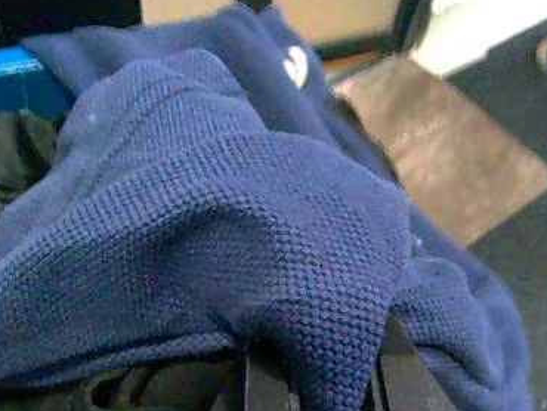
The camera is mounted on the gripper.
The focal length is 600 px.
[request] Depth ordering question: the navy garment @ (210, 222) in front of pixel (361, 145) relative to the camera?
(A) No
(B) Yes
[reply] B
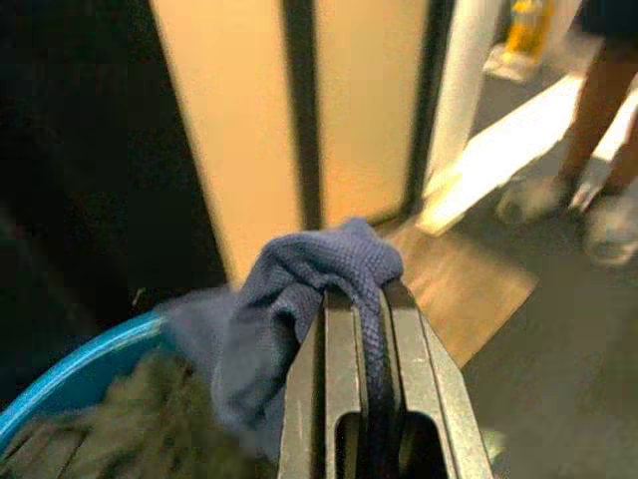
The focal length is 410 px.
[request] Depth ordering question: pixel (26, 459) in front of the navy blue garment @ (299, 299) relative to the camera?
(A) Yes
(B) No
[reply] B
